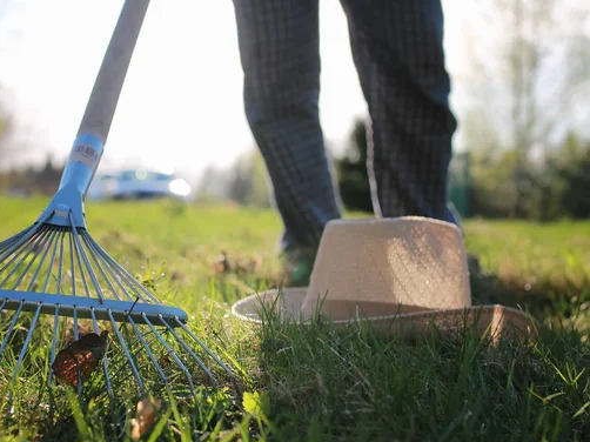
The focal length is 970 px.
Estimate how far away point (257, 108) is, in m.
1.48
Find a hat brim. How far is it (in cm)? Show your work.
Location: (391, 321)
Edge pixels: (232, 307), (537, 326)
Size in pixels = √((537 - 232)² + (326 - 307)²) = 306 px
True size ≈ 33.1 cm
Distance = focal length × true size / size in pixels = 970 × 33.1 / 306 = 104.9 cm
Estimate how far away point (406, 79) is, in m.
1.45
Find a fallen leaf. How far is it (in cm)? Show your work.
Location: (80, 357)
Edge pixels: (57, 377), (107, 333)
Size in pixels = √((107 - 57)² + (377 - 333)²) = 67 px
True size ≈ 6.2 cm
Distance = focal length × true size / size in pixels = 970 × 6.2 / 67 = 89.8 cm
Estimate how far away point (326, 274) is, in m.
1.17
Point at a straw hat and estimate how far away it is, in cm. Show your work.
Location: (389, 282)
Edge pixels: (239, 301), (535, 322)
Size in pixels = √((535 - 239)² + (322 - 301)²) = 297 px
True size ≈ 34.9 cm
Distance = focal length × true size / size in pixels = 970 × 34.9 / 297 = 114.0 cm
